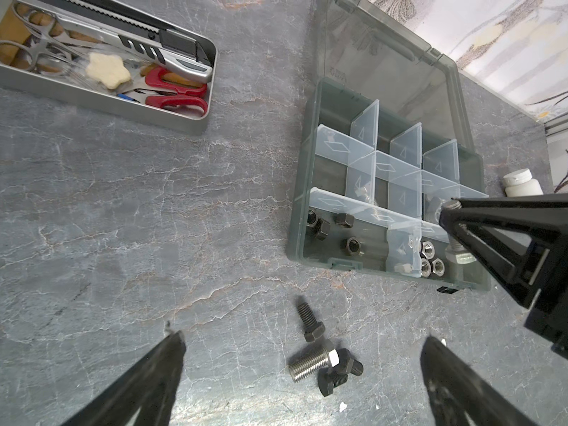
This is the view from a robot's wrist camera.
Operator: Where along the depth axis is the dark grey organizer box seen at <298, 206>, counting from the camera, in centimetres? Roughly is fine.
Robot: It's roughly 24 centimetres from the lens.
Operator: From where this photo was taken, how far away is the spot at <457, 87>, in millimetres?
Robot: About 412 millimetres.
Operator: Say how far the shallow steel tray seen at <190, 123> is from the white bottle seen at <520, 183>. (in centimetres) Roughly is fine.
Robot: Roughly 56 centimetres.
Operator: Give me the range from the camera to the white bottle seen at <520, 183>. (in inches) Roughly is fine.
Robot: Its depth is about 16 inches.
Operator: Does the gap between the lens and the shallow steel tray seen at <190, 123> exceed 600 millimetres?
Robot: No.
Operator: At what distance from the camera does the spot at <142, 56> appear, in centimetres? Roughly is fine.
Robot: About 23 centimetres.
